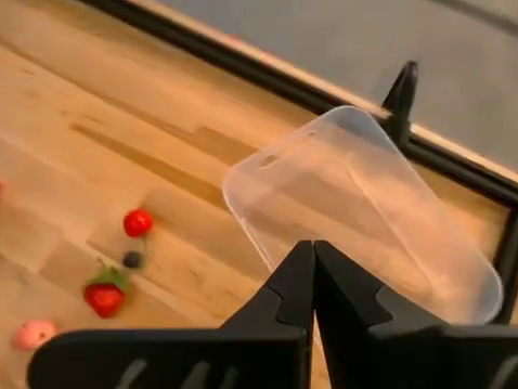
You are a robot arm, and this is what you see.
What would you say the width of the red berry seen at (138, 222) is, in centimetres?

2.7

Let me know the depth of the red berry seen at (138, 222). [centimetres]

33.5

